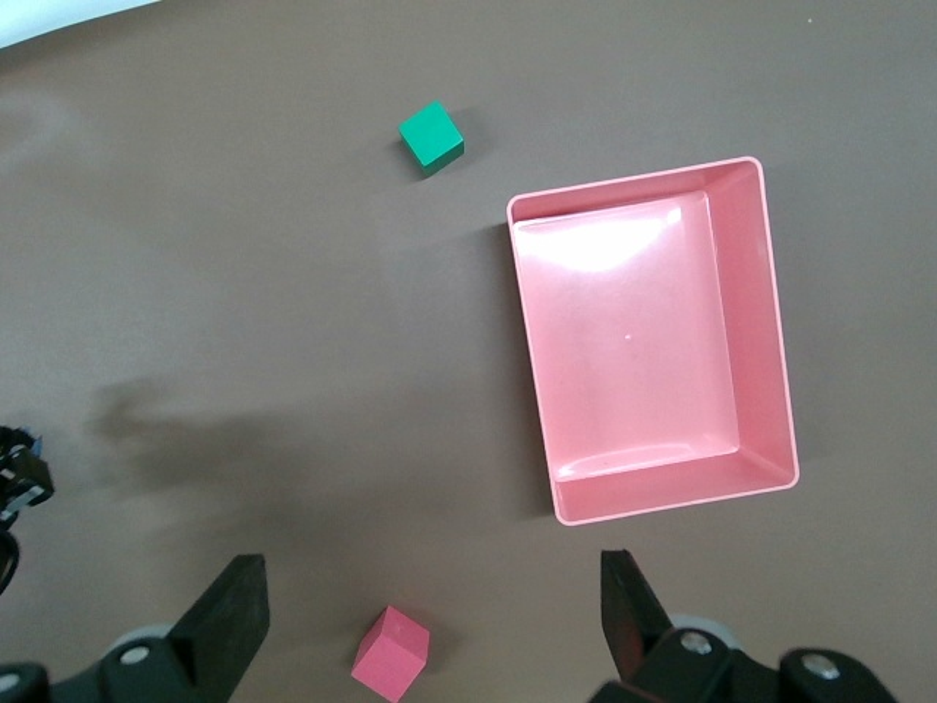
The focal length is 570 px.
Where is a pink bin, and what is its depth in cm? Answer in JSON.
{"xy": [769, 308], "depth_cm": 55.6}
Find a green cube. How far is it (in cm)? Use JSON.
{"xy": [432, 135], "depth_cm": 56.7}
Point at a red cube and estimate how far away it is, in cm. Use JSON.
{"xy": [391, 648], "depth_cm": 60.5}
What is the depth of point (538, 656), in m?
0.673
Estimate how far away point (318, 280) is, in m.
0.626
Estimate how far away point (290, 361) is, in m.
0.635
